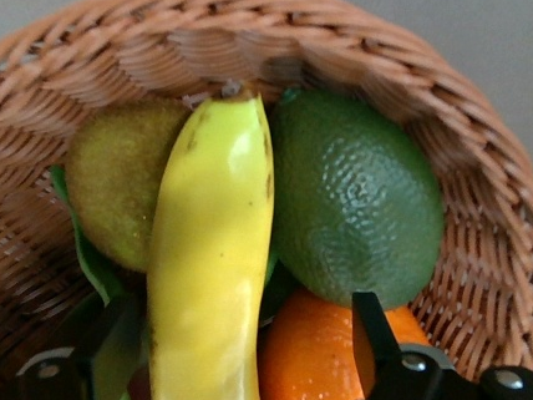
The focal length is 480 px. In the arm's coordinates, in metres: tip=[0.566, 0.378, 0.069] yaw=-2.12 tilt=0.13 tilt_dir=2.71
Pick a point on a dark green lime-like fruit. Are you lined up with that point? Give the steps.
Dark green lime-like fruit: at (355, 196)
Where the gripper would land: (245, 310)
Offset right in the picture ≈ 0.035 m
Offset up in the picture ≈ 0.042 m
Picture right, in the arm's axes = (cos(yaw), sin(yaw)) = (cos(-2.12), sin(-2.12)) = (-0.522, -0.853)
Picture up, in the arm's axes = (-sin(yaw), cos(yaw)) = (0.853, -0.522)
Move = offset right * picture right + offset up * picture up = 0.035 * (-0.522, -0.853) + 0.042 * (0.853, -0.522) = (0.018, -0.052) m
New position = tip + move = (0.566, 0.378) + (0.018, -0.052) = (0.584, 0.326) m
Distance to move = sqrt(0.018^2 + (-0.052)^2) = 0.055 m
Lined up (within 0.02 m)? 0.055 >= 0.02, so no
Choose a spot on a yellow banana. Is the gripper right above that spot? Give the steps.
Yellow banana: at (212, 271)
Where the gripper would land: (245, 310)
Offset right in the picture ≈ -0.008 m
Offset up in the picture ≈ 0.027 m
Picture right, in the arm's axes = (cos(yaw), sin(yaw)) = (cos(-2.12), sin(-2.12)) = (-0.522, -0.853)
Picture up, in the arm's axes = (-sin(yaw), cos(yaw)) = (0.853, -0.522)
Move = offset right * picture right + offset up * picture up = -0.008 * (-0.522, -0.853) + 0.027 * (0.853, -0.522) = (0.027, -0.007) m
New position = tip + move = (0.566, 0.378) + (0.027, -0.007) = (0.593, 0.371) m
Distance to move = sqrt(0.027^2 + (-0.007)^2) = 0.028 m
Lined up (within 0.02 m)? 0.028 >= 0.02, so no
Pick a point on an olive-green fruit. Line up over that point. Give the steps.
Olive-green fruit: at (118, 185)
Where the gripper would land: (245, 310)
Offset right in the picture ≈ -0.042 m
Offset up in the picture ≈ 0.044 m
Picture right, in the arm's axes = (cos(yaw), sin(yaw)) = (cos(-2.12), sin(-2.12)) = (-0.522, -0.853)
Picture up, in the arm's axes = (-sin(yaw), cos(yaw)) = (0.853, -0.522)
Move = offset right * picture right + offset up * picture up = -0.042 * (-0.522, -0.853) + 0.044 * (0.853, -0.522) = (0.059, 0.013) m
New position = tip + move = (0.566, 0.378) + (0.059, 0.013) = (0.625, 0.391) m
Distance to move = sqrt(0.059^2 + 0.013^2) = 0.060 m
Lined up before moving (within 0.02 m)? 0.060 >= 0.02, so no
